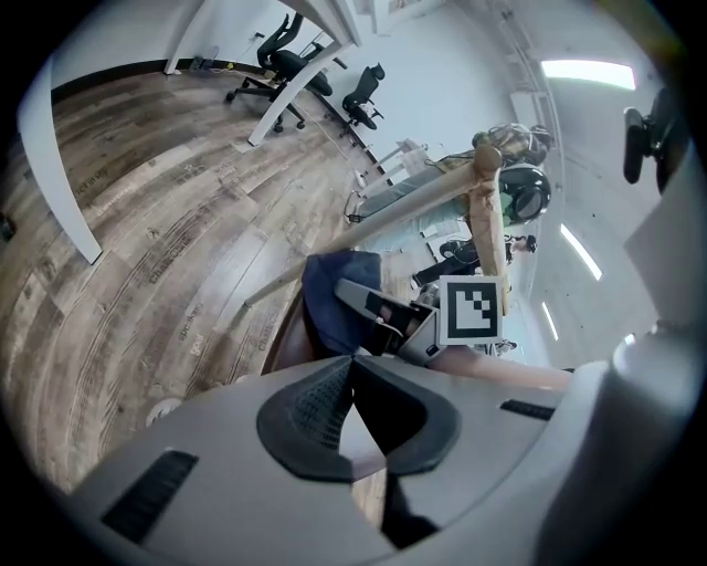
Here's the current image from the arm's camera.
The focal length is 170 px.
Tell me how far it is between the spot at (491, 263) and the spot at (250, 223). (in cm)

I'd say 79 centimeters.

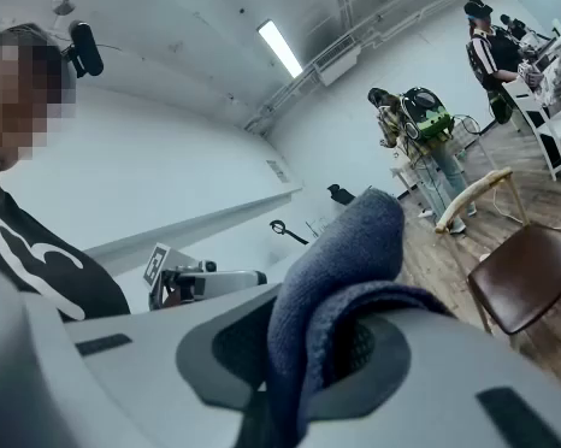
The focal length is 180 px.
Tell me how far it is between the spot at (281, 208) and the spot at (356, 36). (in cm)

I'd say 350 centimeters.

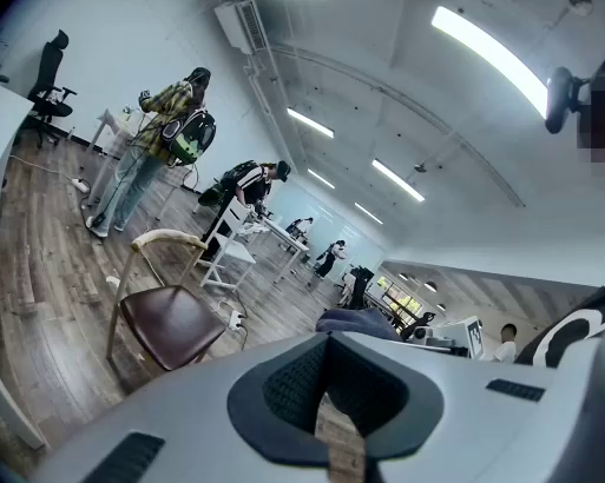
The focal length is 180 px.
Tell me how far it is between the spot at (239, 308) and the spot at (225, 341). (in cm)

I'd say 51 centimeters.

